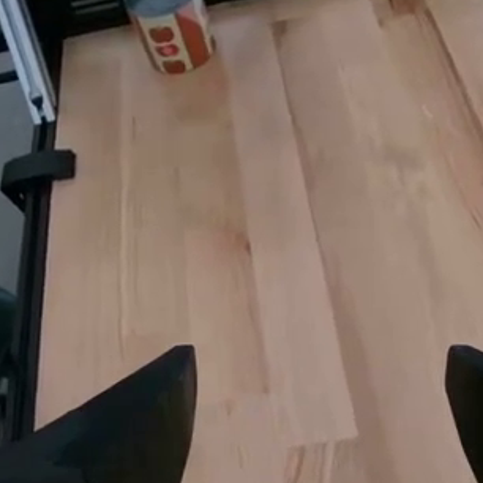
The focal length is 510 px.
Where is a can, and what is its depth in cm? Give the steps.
Position in the image: (169, 18)
Opposite edges: (139, 34), (207, 17)
Size in the image = √((207 − 139)² + (34 − 17)²) = 70 px
Physical size ≈ 5.7 cm
Depth = focal length × physical size ÷ size in the image = 510 × 5.7 ÷ 70 = 41.5 cm
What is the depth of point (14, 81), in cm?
48.9
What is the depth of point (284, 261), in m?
0.349
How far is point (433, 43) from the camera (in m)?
0.426
